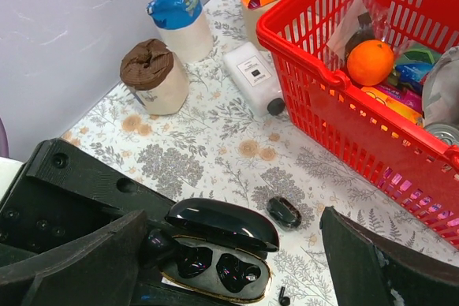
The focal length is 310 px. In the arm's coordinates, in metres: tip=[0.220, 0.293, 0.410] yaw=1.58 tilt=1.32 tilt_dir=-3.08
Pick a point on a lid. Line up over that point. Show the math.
Lid: pixel (229, 225)
Spot straight below the gripper: (234, 216)
Error right in the image ~ 0.001 m
Error up in the image ~ -0.008 m
Image right, in the arm's axes = (cos(yaw), sin(yaw)) = (cos(1.58), sin(1.58)) = (-0.009, 1.000)
Image up, in the arm's axes = (-sin(yaw), cos(yaw)) = (-1.000, -0.009)
Move = error right * image right + error up * image up = 0.001 * (-0.009, 1.000) + (-0.008) * (-1.000, -0.009) = (0.008, 0.001) m
New position = tip + move = (0.220, 0.293) + (0.008, 0.001) = (0.228, 0.294) m
Distance to move = sqrt(0.008**2 + 0.001**2) = 0.008 m
Lined up before moving (within 0.02 m)? 0.008 < 0.02, so yes
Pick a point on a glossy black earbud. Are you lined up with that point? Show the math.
Glossy black earbud: pixel (237, 274)
Spot straight below the gripper: (234, 216)
Error right in the image ~ 0.002 m
Error up in the image ~ -0.026 m
Image right, in the arm's axes = (cos(yaw), sin(yaw)) = (cos(1.58), sin(1.58)) = (-0.009, 1.000)
Image up, in the arm's axes = (-sin(yaw), cos(yaw)) = (-1.000, -0.009)
Move = error right * image right + error up * image up = 0.002 * (-0.009, 1.000) + (-0.026) * (-1.000, -0.009) = (0.026, 0.002) m
New position = tip + move = (0.220, 0.293) + (0.026, 0.002) = (0.246, 0.295) m
Distance to move = sqrt(0.026**2 + 0.002**2) = 0.026 m
Lined up (within 0.02 m)? 0.026 >= 0.02, so no
